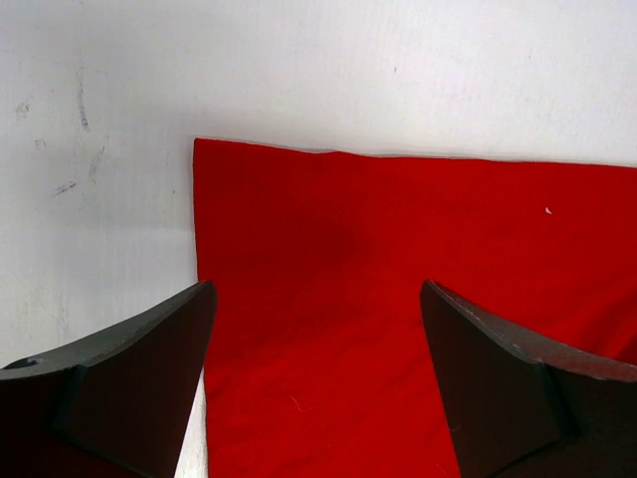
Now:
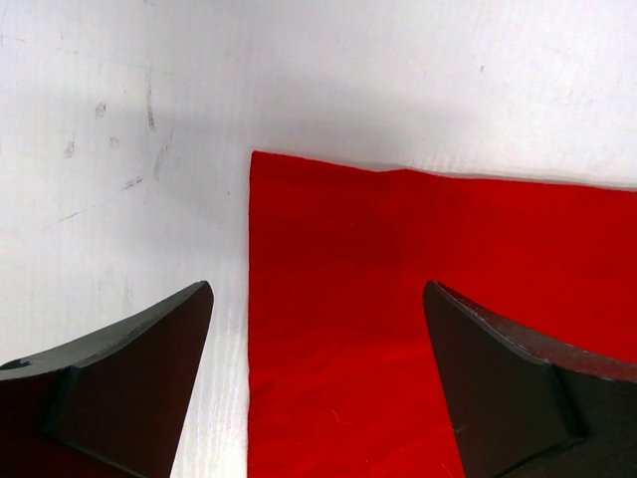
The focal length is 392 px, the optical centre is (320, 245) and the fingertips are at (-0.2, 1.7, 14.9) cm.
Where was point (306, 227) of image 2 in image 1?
[252, 214]
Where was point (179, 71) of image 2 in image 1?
[114, 69]
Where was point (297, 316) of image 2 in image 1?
[249, 306]
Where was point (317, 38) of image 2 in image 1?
[251, 40]
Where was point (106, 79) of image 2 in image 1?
[27, 77]
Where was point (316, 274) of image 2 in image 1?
[265, 261]
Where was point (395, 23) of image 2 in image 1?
[321, 30]
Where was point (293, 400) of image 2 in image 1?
[252, 393]
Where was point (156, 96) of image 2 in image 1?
[89, 95]
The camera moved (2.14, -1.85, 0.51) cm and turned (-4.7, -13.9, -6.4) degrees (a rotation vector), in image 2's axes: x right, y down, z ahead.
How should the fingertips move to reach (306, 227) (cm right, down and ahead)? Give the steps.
Same point in image 1: (252, 214)
Lens distortion: small
Corrected for the turn = (252, 214) rotated by (4.7, 13.9, 6.4) degrees = (353, 180)
Disparity in x = 353 − 306 = 47 px
Pixels from centre = 353 − 320 = 33 px
Depth = (focal length × move right − pixels from centre × move ahead) / disparity = (392 × 2.14 − 33 × 0.51) / 47 = (838.88 − 16.83) / 47 = 822.05 / 47 = 17.5 cm
Right of the camera = (x − centre x) × depth / focal length = (306 − 320) × 17.5 / 392 = -0.6 cm
Down from the camera = (y − centre y) × depth / focal length = (227 − 245) × 17.5 / 392 = -0.8 cm
Offset = (right, down, depth) − fingertips = (-0.6, -0.8, 17.5) − (-0.2, 1.7, 14.9) = (-0.4, -2.5, 2.6) cm
Between the fingers? no
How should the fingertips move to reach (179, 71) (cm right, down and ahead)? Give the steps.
Same point in image 1: (114, 69)
Lens distortion: small
Corrected for the turn = (114, 69) rotated by (4.7, 13.9, 6.4) degrees = (239, 30)
Disparity in x = 239 − 179 = 60 px
Pixels from centre = 239 − 320 = -81 px
Depth = (focal length × move right − pixels from centre × move ahead) / disparity = (392 × 2.14 − (-81) × 0.51) / 60 = (838.88 − (-41.31)) / 60 = 880.19 / 60 = 14.7 cm
Right of the camera = (x − centre x) × depth / focal length = (179 − 320) × 14.7 / 392 = -5.3 cm
Down from the camera = (y − centre y) × depth / focal length = (71 − 245) × 14.7 / 392 = -6.5 cm
Offset = (right, down, depth) − fingertips = (-5.3, -6.5, 14.7) − (-0.2, 1.7, 14.9) = (-5.1, -8.2, -0.2) cm
Between the fingers? no
